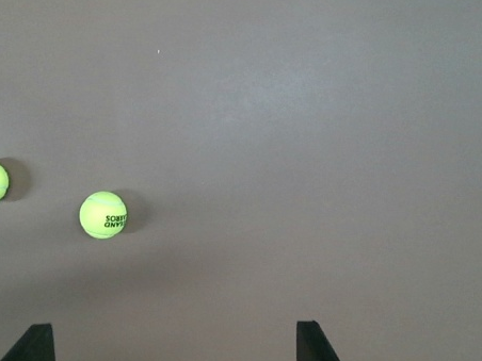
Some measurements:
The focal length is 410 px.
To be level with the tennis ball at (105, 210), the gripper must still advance 16.7 inches.
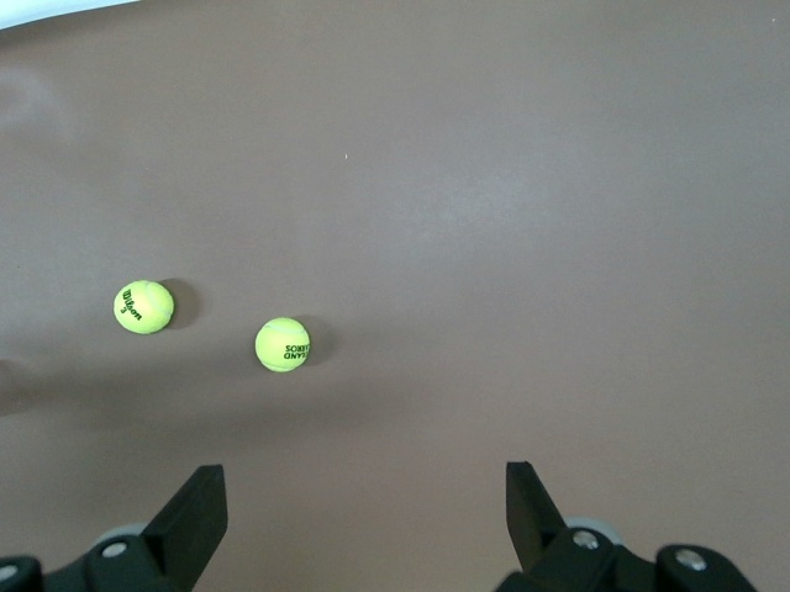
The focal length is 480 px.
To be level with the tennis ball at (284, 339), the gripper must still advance 16.8 inches.
